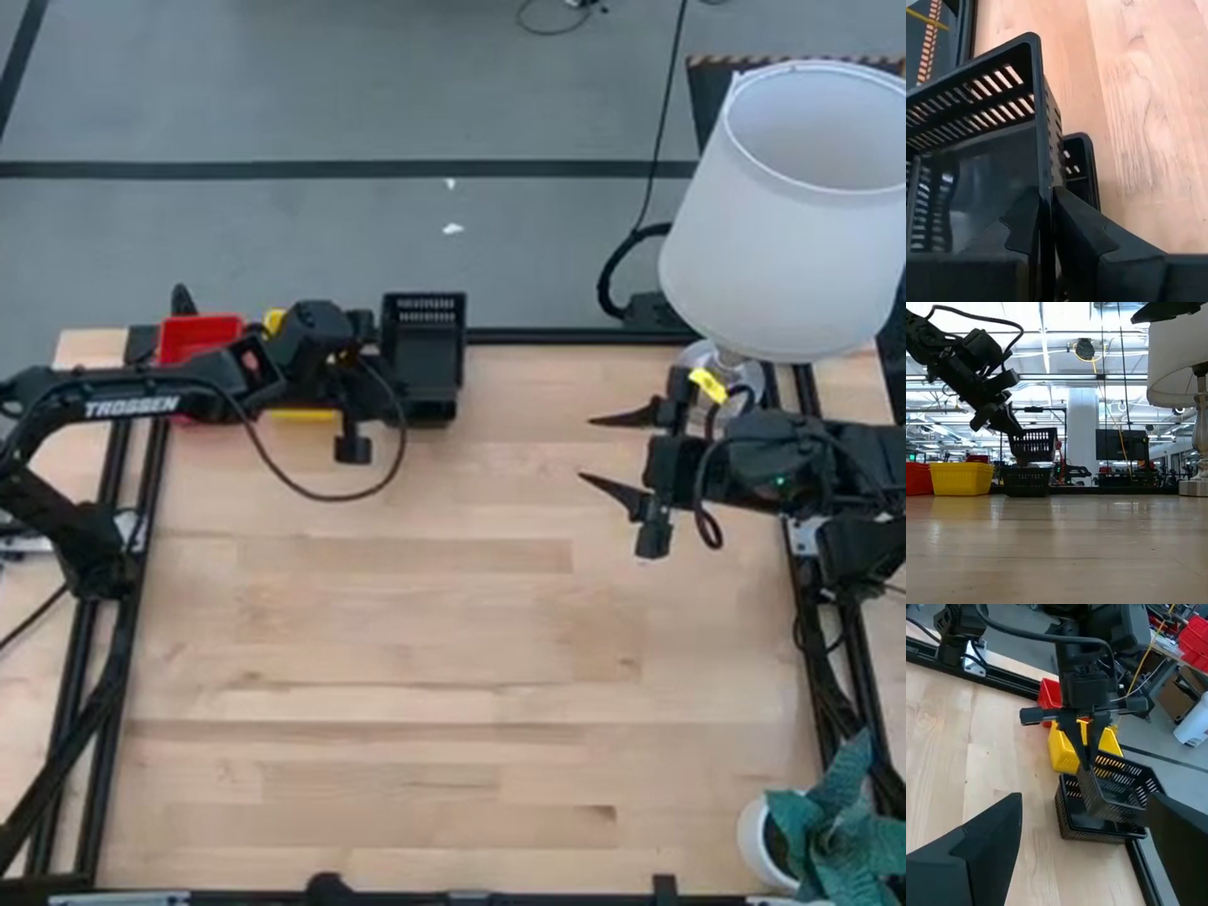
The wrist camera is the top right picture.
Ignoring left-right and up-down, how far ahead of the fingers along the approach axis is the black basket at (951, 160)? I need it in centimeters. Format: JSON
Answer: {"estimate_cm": 9.4}
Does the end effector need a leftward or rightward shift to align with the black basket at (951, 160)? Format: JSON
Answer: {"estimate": "left"}
